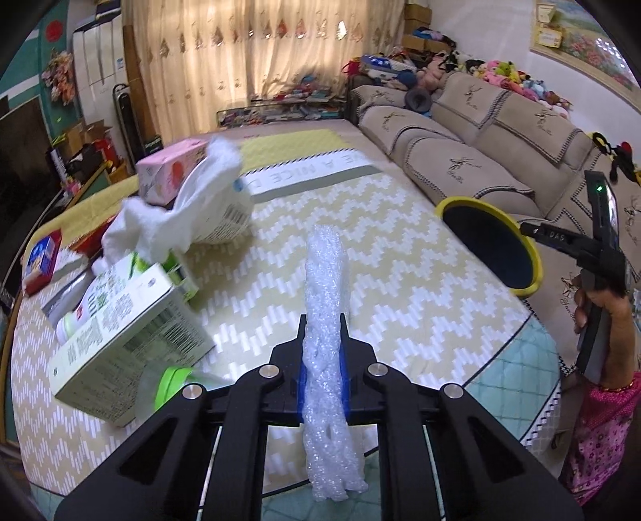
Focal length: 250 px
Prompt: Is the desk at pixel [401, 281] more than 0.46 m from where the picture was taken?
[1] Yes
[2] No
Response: 2

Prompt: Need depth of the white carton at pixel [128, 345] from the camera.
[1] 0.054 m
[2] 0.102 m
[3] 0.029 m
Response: 2

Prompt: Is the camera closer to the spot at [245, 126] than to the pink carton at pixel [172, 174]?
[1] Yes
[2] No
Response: 2

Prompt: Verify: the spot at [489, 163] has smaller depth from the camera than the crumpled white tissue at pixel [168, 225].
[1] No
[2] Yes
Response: 1

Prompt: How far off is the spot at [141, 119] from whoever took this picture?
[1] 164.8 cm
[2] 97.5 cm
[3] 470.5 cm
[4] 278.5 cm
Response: 1

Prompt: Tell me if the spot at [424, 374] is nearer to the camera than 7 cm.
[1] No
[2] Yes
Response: 1

